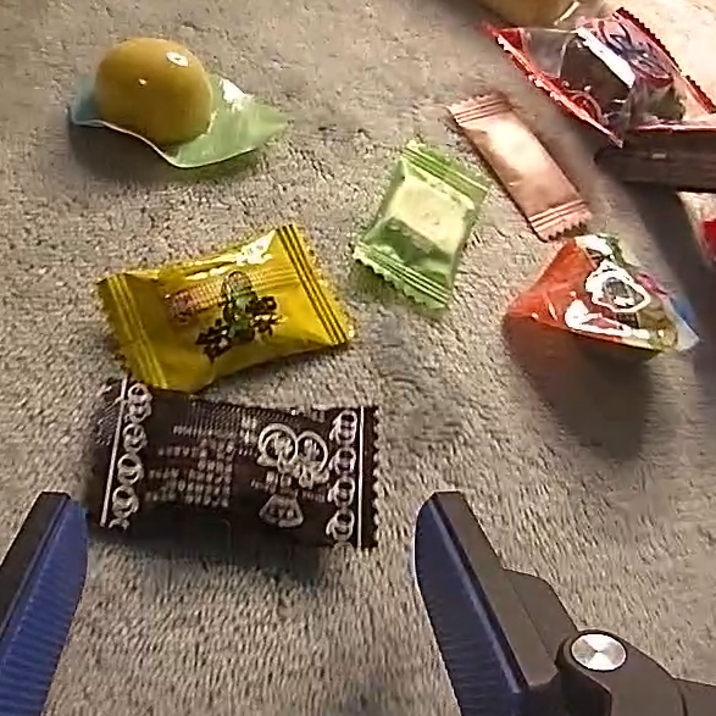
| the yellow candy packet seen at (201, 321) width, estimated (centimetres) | 2 |
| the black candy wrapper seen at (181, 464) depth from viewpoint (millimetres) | 129 |
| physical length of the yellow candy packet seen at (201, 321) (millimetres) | 46 |
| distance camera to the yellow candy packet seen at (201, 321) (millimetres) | 146 |
